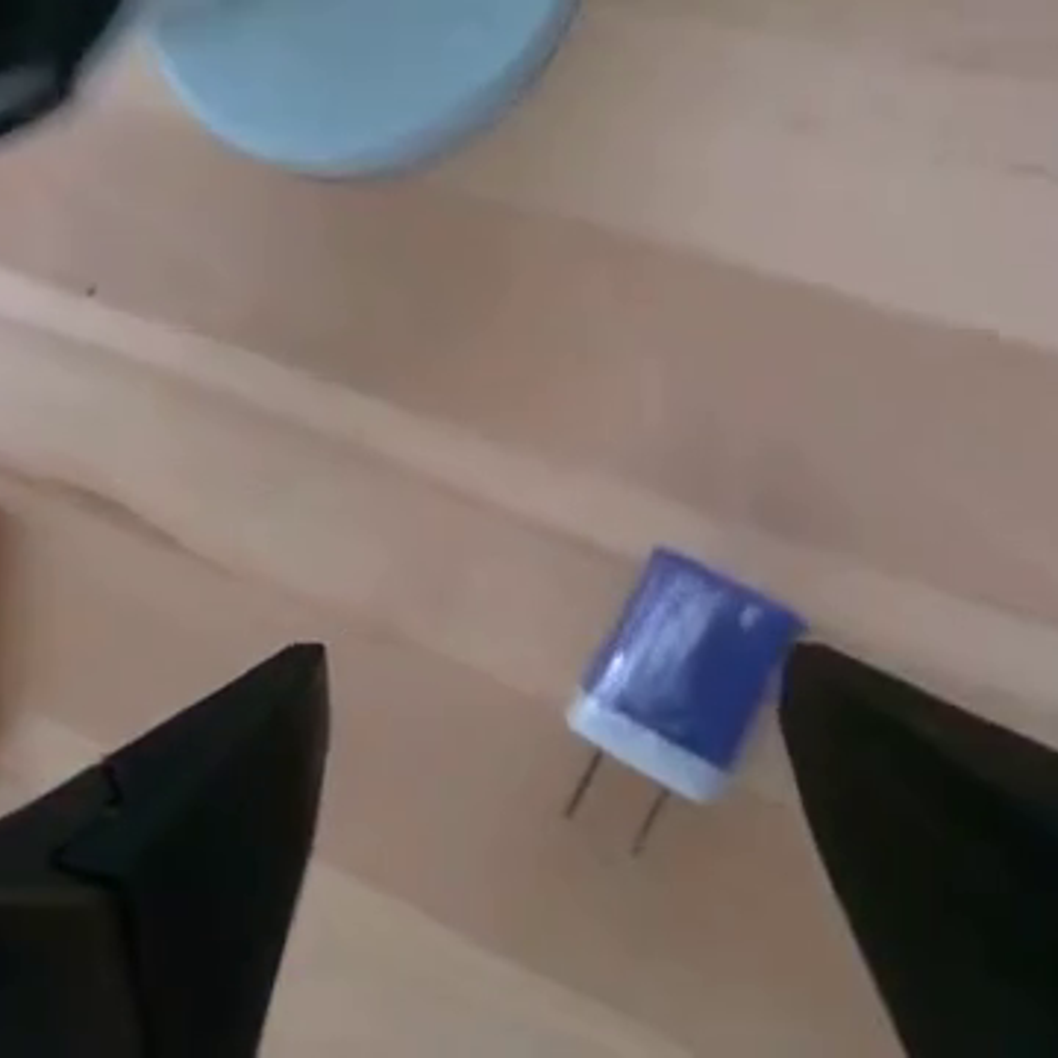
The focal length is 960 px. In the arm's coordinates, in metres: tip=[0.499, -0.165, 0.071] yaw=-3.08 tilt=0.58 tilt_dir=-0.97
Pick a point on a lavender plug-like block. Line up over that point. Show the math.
Lavender plug-like block: pixel (686, 674)
Spot straight below the gripper: (641, 675)
Error right in the image ≈ 0.007 m
Error up in the image ≈ 0.000 m
Image right, in the arm's axes = (cos(yaw), sin(yaw)) = (cos(-3.08), sin(-3.08)) = (-0.998, -0.062)
Image up, in the arm's axes = (-sin(yaw), cos(yaw)) = (0.062, -0.998)
Move = error right · image right + error up · image up = 0.007 · (-0.998, -0.062) + 0.000 · (0.062, -0.998) = (-0.007, 0.000) m
Target = tip + move = (0.499, -0.165) + (-0.007, 0.000) = (0.492, -0.165) m
Length of the move = √((-0.007)² + 0.000²) = 0.007 m
Lined up to begin with (within 0.02 m)? 0.007 < 0.02, so yes
